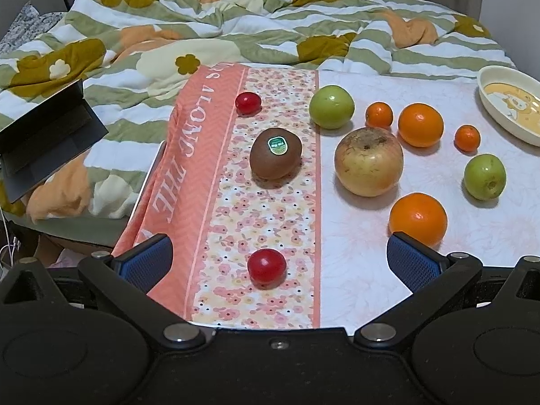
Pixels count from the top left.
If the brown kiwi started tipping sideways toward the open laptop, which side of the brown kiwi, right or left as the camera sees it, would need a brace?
left
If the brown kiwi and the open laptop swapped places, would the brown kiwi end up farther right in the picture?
no
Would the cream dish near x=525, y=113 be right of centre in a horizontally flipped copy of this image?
no
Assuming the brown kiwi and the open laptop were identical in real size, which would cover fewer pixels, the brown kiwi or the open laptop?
the open laptop
